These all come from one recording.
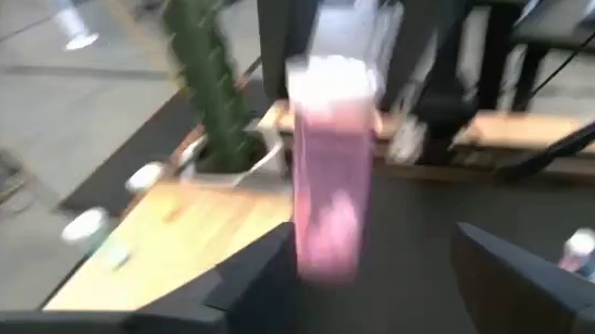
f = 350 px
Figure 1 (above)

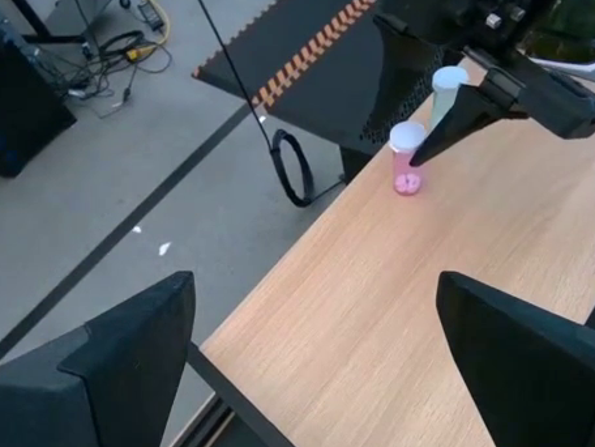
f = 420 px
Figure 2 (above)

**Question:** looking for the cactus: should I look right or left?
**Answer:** Right

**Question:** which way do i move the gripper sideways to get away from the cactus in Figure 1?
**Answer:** Right

